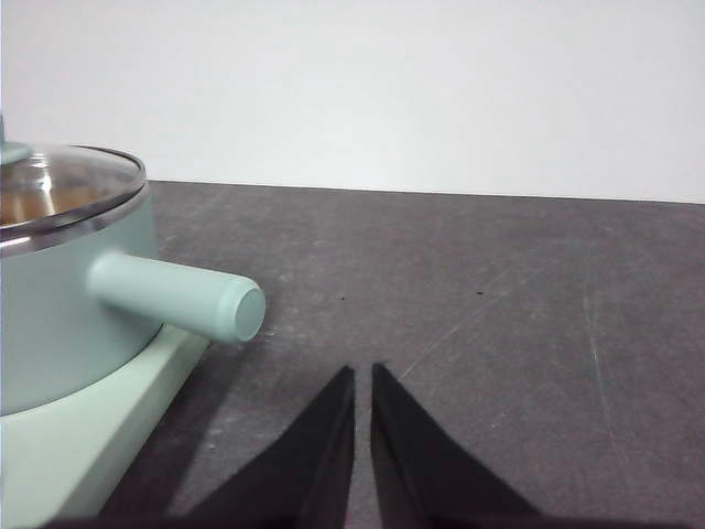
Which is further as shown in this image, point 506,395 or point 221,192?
point 221,192

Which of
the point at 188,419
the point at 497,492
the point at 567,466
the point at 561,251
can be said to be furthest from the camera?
the point at 561,251

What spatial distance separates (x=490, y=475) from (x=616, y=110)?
2.312 ft

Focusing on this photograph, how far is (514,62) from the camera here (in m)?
0.65

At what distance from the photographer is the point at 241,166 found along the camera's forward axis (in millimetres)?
744

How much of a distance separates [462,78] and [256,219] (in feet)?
1.08

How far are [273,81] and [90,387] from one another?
0.53 meters

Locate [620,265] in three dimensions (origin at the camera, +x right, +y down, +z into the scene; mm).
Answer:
(271, 2, 522)

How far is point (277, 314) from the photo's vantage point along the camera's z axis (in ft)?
1.39

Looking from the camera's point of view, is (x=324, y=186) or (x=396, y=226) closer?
(x=396, y=226)

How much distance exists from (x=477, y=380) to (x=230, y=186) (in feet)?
1.69

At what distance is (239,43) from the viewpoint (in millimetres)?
671

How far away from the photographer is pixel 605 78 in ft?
2.12

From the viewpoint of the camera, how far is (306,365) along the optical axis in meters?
0.36

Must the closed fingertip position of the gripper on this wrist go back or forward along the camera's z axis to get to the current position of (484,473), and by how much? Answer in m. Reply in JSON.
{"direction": "back", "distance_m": 0.047}

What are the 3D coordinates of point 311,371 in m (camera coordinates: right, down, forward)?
(-0.036, 0.079, 0.357)

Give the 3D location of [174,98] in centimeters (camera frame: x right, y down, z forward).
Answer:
(-26.6, -23.4, 71.1)

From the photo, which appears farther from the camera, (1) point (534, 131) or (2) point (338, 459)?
(1) point (534, 131)

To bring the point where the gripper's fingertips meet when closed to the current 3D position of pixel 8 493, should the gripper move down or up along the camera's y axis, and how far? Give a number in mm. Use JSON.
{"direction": "down", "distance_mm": 63}

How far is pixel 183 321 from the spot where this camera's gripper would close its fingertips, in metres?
0.13

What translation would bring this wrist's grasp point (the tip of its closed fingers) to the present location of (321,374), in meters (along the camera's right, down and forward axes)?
(-0.030, 0.050, 0.233)

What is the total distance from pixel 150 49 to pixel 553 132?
0.56 m

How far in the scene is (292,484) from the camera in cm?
7.3

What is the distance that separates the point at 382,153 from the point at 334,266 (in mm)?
267

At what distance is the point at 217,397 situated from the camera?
0.33 meters

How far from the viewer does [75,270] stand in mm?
234

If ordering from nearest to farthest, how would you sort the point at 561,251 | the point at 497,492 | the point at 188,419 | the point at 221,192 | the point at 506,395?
the point at 497,492 → the point at 188,419 → the point at 506,395 → the point at 561,251 → the point at 221,192
